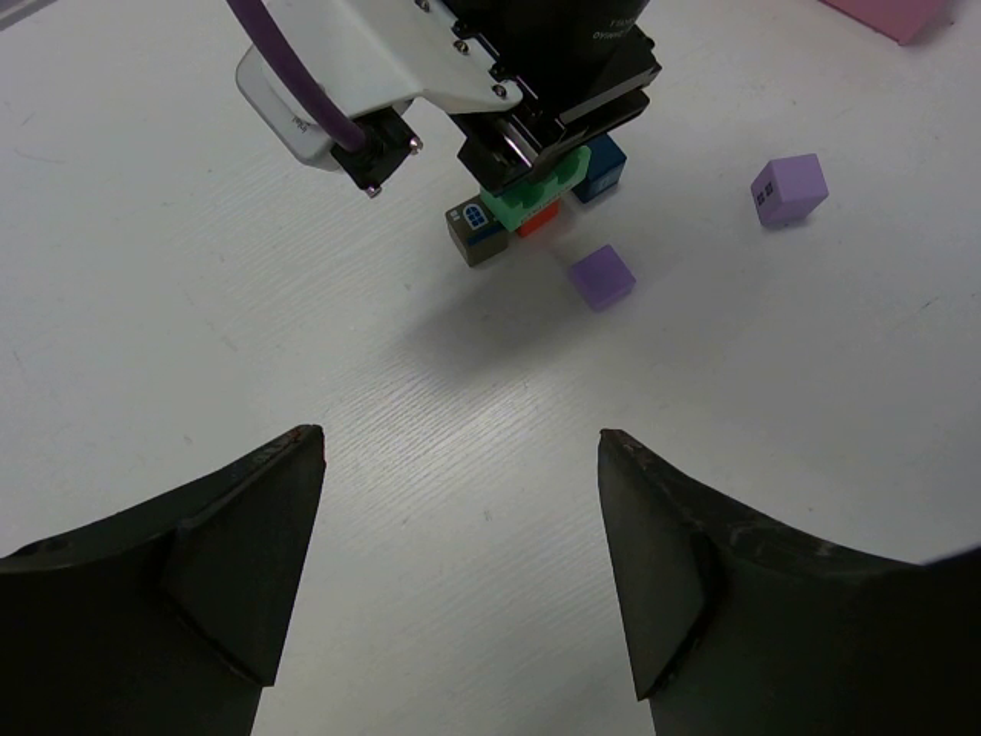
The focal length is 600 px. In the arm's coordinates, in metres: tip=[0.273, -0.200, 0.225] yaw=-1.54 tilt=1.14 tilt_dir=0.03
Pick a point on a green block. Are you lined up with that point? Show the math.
Green block: at (529, 198)
Spot straight below the gripper: (475, 494)
Offset right in the picture ≈ 0.032 m
Offset up in the picture ≈ 0.162 m
Picture right, in the arm's axes = (cos(yaw), sin(yaw)) = (cos(-1.54), sin(-1.54)) = (0.031, -1.000)
Picture up, in the arm's axes = (-sin(yaw), cos(yaw)) = (1.000, 0.031)
Move = offset right * picture right + offset up * picture up = 0.032 * (0.031, -1.000) + 0.162 * (1.000, 0.031) = (0.163, -0.027) m
Target = tip + move = (0.273, -0.200) + (0.163, -0.027) = (0.436, -0.227) m
Distance to move = sqrt(0.163^2 + (-0.027)^2) = 0.165 m
Lined up (within 0.02 m)? 0.165 >= 0.02, so no
